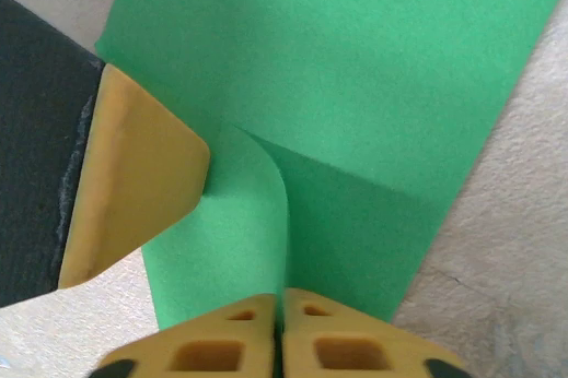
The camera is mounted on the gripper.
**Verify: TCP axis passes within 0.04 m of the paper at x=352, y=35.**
no

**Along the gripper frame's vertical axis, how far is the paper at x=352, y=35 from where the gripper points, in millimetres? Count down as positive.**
-55

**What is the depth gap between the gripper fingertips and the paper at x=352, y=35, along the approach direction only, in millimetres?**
21

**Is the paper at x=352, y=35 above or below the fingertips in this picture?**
above

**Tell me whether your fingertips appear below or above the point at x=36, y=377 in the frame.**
above

